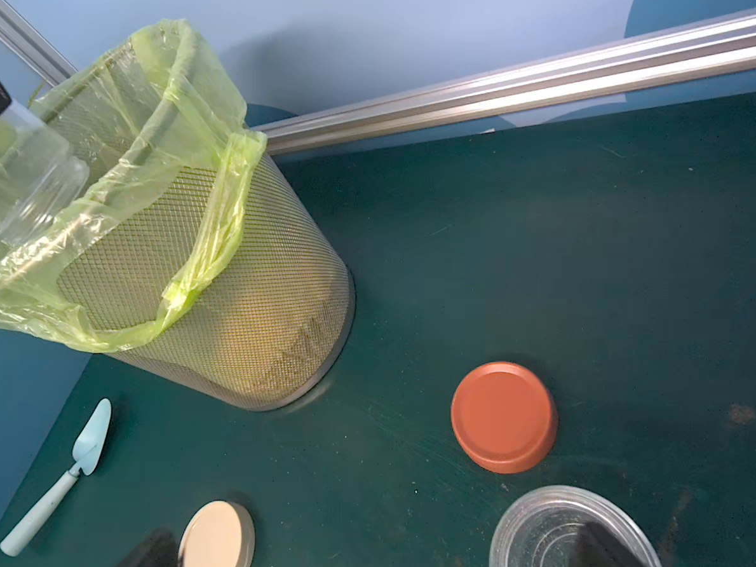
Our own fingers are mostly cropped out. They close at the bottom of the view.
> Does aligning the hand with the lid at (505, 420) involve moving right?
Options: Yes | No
Yes
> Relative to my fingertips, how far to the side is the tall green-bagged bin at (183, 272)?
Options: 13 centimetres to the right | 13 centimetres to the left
13 centimetres to the left
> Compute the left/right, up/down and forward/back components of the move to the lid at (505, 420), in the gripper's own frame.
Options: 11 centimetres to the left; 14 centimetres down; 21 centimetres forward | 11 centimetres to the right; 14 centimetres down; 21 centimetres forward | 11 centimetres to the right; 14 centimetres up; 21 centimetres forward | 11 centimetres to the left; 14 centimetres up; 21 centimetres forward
11 centimetres to the right; 14 centimetres down; 21 centimetres forward
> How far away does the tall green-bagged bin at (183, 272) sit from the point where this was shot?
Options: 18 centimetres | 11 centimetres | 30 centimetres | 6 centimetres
30 centimetres
